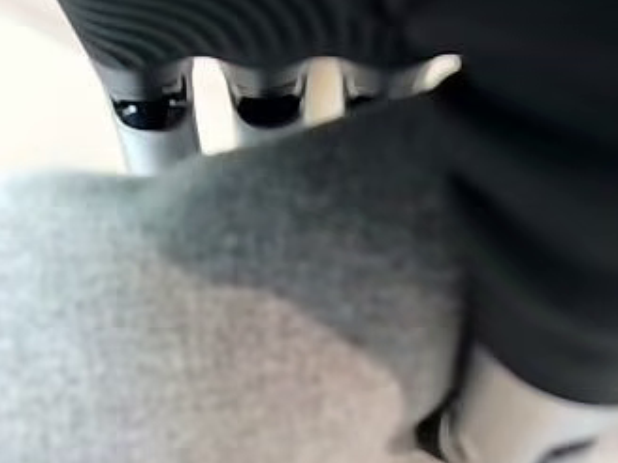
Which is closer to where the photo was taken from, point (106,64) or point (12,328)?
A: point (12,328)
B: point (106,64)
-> A
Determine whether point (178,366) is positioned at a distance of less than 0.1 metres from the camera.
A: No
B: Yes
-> B
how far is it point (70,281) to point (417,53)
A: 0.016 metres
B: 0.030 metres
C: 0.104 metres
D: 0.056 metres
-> D
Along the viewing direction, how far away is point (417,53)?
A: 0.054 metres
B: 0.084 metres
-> B
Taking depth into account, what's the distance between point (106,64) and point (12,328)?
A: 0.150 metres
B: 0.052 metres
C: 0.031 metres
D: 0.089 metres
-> B
